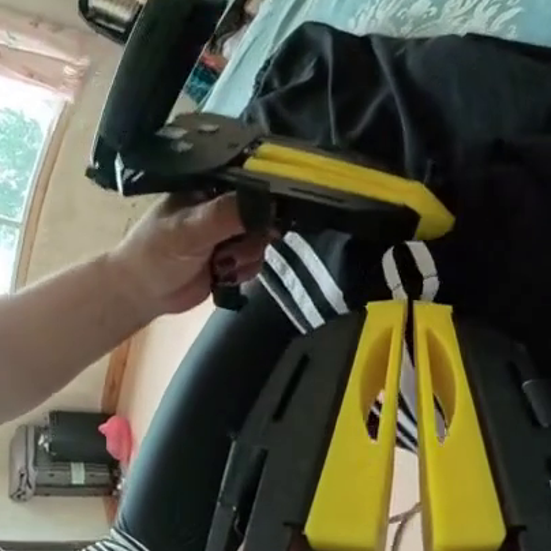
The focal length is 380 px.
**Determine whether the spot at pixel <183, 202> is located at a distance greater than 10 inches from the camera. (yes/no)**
no

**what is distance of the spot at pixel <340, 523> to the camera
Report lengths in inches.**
2 inches

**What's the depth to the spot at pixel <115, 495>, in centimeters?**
285 centimeters

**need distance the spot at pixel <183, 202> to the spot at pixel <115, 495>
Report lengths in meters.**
3.47 meters

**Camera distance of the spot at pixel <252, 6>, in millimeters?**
1664 millimeters

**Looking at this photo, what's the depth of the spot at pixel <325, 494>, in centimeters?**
6 centimeters

